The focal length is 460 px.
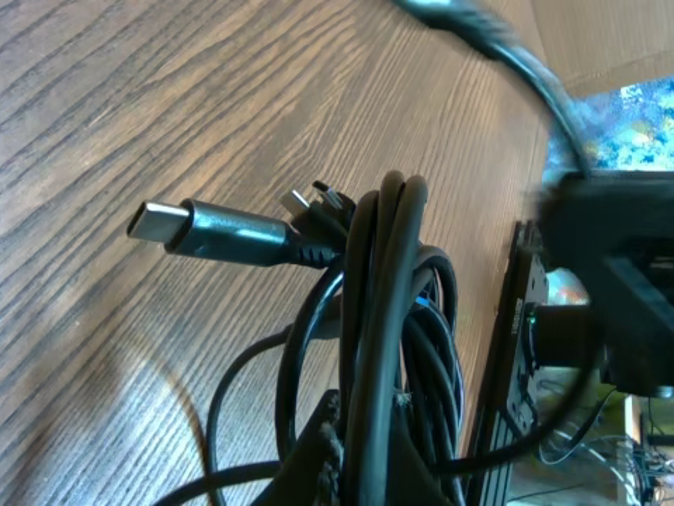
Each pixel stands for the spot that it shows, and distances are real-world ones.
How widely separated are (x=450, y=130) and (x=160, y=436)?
35.2cm

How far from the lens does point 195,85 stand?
0.679 feet

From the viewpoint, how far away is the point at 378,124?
1.069ft

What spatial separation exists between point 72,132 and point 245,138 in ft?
0.262

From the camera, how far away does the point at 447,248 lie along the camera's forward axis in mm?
396

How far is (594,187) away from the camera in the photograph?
3.44 inches

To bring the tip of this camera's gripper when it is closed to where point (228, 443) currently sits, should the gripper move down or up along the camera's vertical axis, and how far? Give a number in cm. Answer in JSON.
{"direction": "down", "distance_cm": 5.0}

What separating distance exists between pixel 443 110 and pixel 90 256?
33.7 cm

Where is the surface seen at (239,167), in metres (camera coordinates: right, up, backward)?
(-0.046, 0.041, -0.222)

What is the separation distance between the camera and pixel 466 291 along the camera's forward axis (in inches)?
16.56

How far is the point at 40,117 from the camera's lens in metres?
0.157

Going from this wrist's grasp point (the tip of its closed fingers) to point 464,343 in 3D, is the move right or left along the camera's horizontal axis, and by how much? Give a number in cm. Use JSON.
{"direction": "right", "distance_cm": 11.0}

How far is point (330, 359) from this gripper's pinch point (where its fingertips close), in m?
0.167

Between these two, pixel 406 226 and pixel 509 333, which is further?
pixel 509 333

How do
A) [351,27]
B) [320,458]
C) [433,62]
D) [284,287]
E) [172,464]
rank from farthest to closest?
[433,62]
[351,27]
[284,287]
[172,464]
[320,458]

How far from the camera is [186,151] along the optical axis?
0.656 ft

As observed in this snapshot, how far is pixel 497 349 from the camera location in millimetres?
441

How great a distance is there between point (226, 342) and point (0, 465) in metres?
0.087

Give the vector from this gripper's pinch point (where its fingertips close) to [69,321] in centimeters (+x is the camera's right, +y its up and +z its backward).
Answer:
(-9.5, 1.1, -6.3)

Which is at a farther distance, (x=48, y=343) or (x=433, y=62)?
(x=433, y=62)

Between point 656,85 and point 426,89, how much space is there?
62.9 cm

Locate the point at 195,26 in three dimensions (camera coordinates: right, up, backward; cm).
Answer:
(-6.4, 10.3, -21.0)

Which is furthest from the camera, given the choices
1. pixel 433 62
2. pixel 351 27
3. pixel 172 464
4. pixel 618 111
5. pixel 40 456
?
pixel 618 111

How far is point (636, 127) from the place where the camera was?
832 millimetres

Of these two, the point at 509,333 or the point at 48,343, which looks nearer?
the point at 48,343

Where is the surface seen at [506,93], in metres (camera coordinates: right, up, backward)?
(0.218, 0.205, -0.573)

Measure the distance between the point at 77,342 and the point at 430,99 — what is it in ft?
1.096
